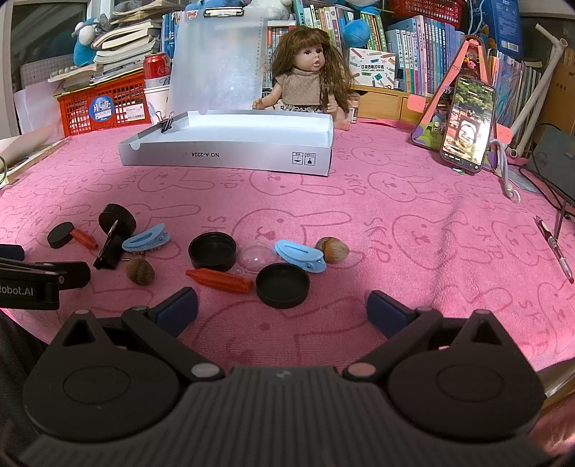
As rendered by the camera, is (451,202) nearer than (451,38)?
Yes

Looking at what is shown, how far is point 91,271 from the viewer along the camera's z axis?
0.169 meters

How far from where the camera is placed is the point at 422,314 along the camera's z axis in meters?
0.083

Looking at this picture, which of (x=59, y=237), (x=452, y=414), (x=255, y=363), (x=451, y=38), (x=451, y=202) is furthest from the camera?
(x=451, y=38)

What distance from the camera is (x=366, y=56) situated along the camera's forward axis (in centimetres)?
52.9

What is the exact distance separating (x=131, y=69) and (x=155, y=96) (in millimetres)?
125

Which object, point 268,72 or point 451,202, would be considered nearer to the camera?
point 451,202

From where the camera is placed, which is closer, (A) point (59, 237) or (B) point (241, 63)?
(A) point (59, 237)

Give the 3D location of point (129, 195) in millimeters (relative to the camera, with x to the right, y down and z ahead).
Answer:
(-174, -37, 264)

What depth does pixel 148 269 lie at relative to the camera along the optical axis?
0.161m

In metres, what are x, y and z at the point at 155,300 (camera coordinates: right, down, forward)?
(-0.082, 0.046, 0.153)

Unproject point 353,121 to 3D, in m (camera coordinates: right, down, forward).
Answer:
(0.160, -0.246, 0.570)

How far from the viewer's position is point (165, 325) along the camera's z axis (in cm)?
9.3

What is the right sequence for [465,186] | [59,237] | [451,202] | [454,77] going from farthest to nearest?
1. [454,77]
2. [465,186]
3. [451,202]
4. [59,237]

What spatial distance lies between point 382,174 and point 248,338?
10.77 inches

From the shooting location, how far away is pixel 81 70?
0.474 m

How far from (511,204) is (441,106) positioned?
0.228 metres

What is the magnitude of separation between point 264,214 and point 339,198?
82 mm

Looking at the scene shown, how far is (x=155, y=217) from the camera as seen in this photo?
0.229 meters

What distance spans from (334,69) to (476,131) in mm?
319

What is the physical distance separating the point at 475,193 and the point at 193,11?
28.13 inches

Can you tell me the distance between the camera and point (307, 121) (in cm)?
47.9

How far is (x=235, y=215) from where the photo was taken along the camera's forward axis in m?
0.235
